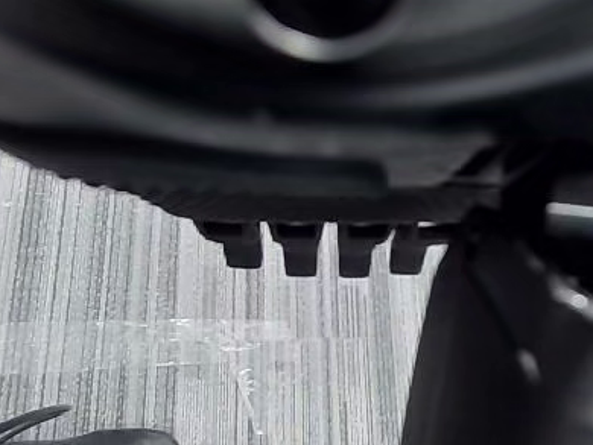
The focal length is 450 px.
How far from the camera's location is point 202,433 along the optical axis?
557mm

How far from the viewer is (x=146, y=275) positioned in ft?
2.07

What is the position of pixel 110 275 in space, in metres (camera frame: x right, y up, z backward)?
(-0.247, -0.074, -0.625)

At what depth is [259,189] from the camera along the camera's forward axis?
64mm

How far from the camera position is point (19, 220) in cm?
64.3

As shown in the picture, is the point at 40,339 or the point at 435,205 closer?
the point at 435,205

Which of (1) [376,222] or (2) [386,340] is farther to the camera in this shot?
(2) [386,340]

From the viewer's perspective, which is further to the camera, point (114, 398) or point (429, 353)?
point (114, 398)

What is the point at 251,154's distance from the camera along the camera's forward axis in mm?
57

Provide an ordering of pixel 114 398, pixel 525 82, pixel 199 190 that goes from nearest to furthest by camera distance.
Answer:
pixel 525 82
pixel 199 190
pixel 114 398

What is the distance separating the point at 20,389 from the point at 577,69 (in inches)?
26.14

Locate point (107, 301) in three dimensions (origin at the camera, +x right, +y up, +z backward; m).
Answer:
(-0.247, -0.106, -0.610)

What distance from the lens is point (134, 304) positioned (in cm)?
61.2

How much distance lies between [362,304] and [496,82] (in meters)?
0.63

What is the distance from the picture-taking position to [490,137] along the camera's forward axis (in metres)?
0.05

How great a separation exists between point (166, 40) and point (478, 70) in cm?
3.1

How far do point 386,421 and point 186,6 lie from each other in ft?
2.10

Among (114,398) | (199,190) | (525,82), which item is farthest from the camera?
(114,398)

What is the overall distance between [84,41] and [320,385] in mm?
606

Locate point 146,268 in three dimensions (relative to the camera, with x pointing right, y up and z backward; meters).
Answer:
(-0.203, -0.064, -0.634)

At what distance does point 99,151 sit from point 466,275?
0.154 feet

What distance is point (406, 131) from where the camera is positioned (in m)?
0.05

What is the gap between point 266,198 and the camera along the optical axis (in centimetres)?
6.9
